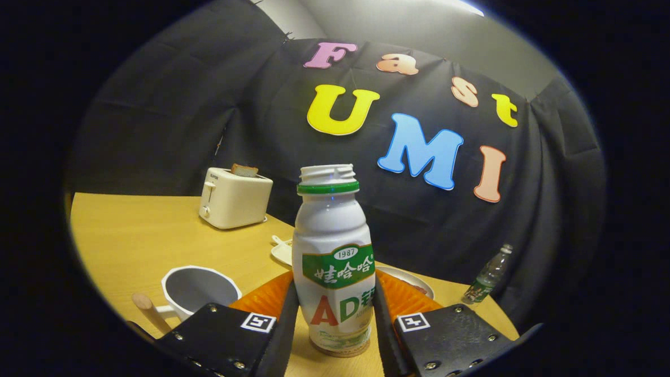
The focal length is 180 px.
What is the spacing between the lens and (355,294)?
0.10 meters

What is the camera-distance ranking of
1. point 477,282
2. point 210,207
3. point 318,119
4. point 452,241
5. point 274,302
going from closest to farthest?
point 274,302, point 477,282, point 210,207, point 452,241, point 318,119

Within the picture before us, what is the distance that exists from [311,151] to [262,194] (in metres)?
0.39

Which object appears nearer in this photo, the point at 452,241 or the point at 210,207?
the point at 210,207

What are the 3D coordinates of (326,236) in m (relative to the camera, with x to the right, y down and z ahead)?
(-0.005, 0.029, 0.096)

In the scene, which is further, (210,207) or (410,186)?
(410,186)

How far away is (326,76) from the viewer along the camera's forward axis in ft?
3.11

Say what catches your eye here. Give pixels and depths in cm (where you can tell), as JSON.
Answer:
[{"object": "cream toaster", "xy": [234, 198], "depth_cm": 49.5}, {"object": "orange ridged coaster", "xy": [266, 298], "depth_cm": 8.9}, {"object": "white plastic bottle", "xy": [334, 259], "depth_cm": 9.2}, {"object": "white cup", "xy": [199, 290]}]

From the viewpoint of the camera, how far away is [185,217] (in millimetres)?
446

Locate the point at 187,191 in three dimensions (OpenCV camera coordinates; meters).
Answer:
(-0.953, 0.006, 0.915)

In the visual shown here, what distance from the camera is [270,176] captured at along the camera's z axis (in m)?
0.95

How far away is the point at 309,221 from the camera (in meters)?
0.10

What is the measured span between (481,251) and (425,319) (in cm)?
92.1

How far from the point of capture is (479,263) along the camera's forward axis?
24.79 inches

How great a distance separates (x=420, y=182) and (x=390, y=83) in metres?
0.64

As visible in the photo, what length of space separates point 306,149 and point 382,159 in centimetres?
37.9

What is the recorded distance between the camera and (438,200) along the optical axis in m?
0.71

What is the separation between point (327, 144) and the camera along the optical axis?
2.896ft
